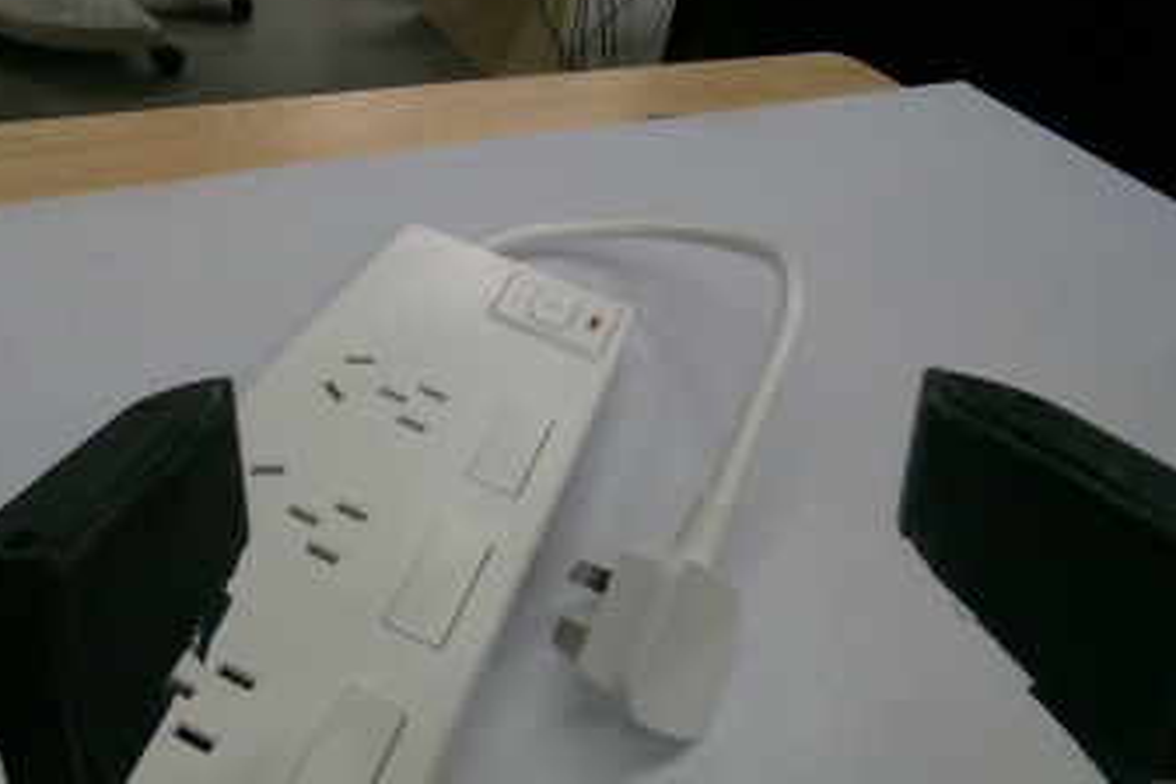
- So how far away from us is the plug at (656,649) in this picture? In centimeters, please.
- 15.7 centimeters, roughly.
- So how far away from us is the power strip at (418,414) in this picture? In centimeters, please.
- 20.4 centimeters, roughly.
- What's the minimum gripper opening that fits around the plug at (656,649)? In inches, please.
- Best guess: 1.6 inches.
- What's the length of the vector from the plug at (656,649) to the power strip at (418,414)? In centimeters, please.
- Around 8.5 centimeters.
